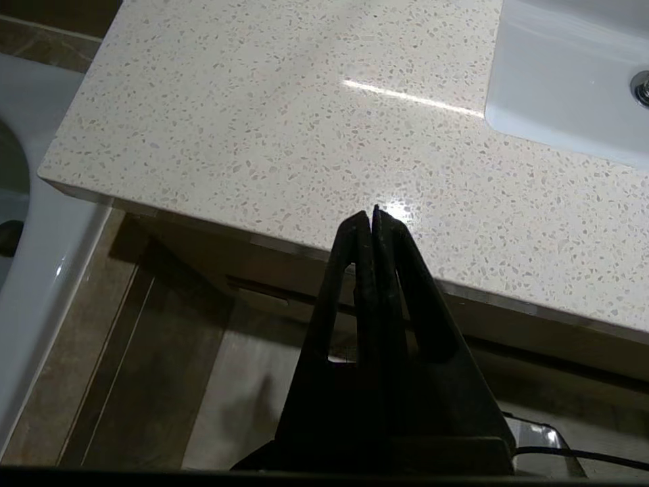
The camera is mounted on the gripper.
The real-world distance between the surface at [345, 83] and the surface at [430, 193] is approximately 0.113m.
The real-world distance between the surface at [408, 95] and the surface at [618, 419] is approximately 1.081m.
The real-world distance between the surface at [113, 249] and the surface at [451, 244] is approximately 0.443m.
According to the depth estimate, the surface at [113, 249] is 0.567m from the camera.
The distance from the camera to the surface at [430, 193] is 0.321m.
